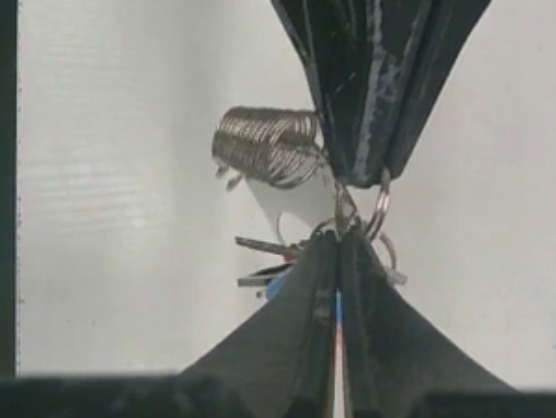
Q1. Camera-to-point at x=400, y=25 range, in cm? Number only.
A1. 13.0

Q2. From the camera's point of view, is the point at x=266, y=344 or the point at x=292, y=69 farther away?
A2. point at x=292, y=69

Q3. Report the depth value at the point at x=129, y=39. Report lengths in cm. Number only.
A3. 37.5

